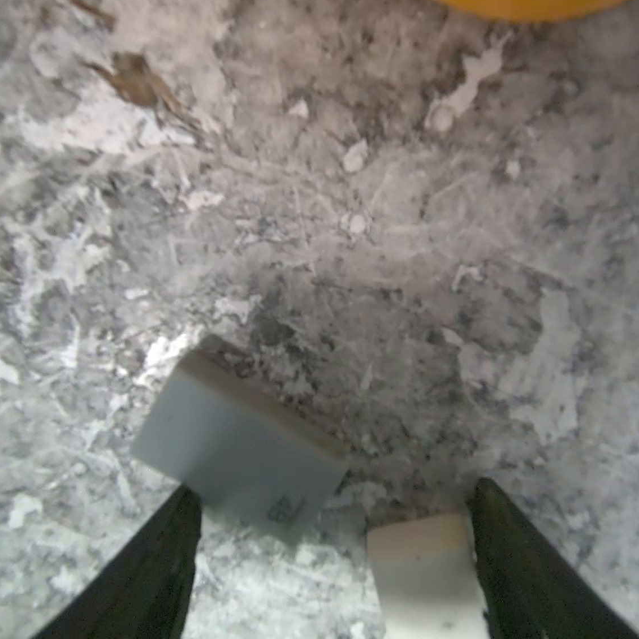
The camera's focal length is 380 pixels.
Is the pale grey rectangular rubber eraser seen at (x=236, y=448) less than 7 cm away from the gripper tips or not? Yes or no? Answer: Yes
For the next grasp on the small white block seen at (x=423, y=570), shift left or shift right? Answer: right
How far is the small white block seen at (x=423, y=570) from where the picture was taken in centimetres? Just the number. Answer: 9.1
